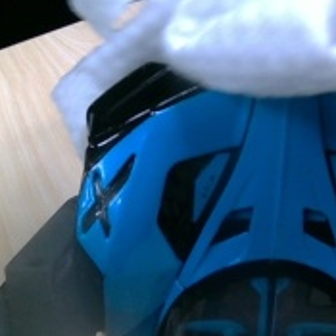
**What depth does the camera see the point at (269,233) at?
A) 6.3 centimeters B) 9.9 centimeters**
A) 6.3 centimeters

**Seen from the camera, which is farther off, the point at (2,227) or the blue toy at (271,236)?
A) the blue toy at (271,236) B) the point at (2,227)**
B) the point at (2,227)

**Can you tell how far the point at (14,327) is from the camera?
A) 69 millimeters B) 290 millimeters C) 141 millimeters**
A) 69 millimeters

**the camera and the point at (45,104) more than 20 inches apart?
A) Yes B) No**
B) No

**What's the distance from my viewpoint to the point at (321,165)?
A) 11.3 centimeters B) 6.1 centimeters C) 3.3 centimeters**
B) 6.1 centimeters

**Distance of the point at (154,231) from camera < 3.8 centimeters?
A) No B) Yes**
A) No

